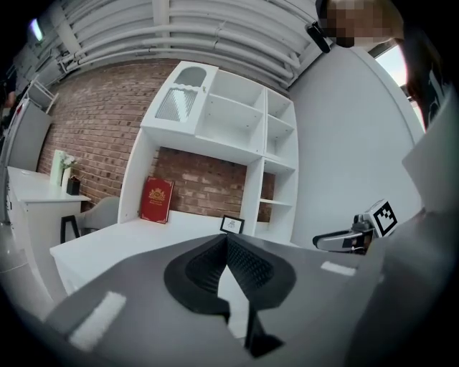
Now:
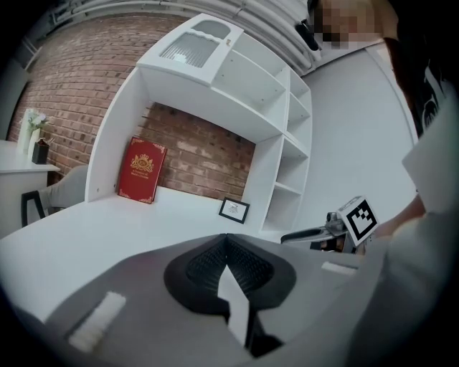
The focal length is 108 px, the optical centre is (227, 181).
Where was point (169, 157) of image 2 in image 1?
[177, 187]
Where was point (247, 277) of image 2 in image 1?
on the gripper
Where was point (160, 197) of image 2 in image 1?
[172, 218]
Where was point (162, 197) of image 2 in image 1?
[174, 218]
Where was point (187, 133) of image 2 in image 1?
[189, 166]
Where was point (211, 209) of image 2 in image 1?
[214, 226]
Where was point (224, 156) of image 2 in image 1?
[221, 181]
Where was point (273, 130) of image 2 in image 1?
[254, 155]
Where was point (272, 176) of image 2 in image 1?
[258, 195]
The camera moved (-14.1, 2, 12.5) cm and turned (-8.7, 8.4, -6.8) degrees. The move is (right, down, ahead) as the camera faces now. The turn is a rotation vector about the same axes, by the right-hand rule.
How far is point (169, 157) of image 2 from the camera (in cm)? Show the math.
In image 1: (177, 187)
Lens distortion: too large to triangulate
Depth: about 56.9 cm
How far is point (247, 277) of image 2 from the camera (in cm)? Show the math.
In image 1: it moves with the camera, so can't triangulate
Depth: about 7.3 cm
